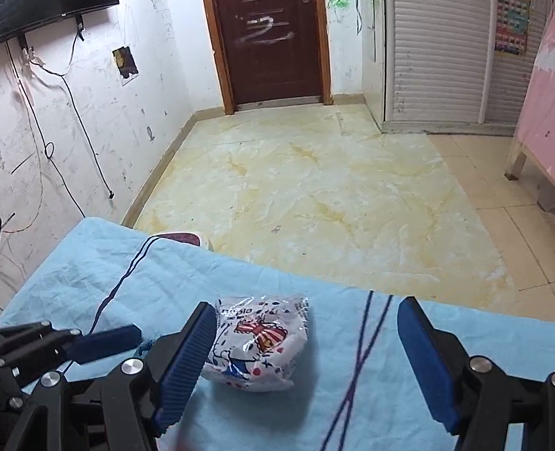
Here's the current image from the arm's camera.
Q1. Give a pixel on a cartoon packet, and its distance along the optical axis in cm.
A1. (261, 346), 15 cm

Q2. how far is it pixel (370, 156) to pixel (457, 237)
A2. 76 cm

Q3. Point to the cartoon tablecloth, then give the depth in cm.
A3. This image doesn't seem to have a cartoon tablecloth in it.

Q4. Point to the yellow marble floor.
A4. (328, 197)

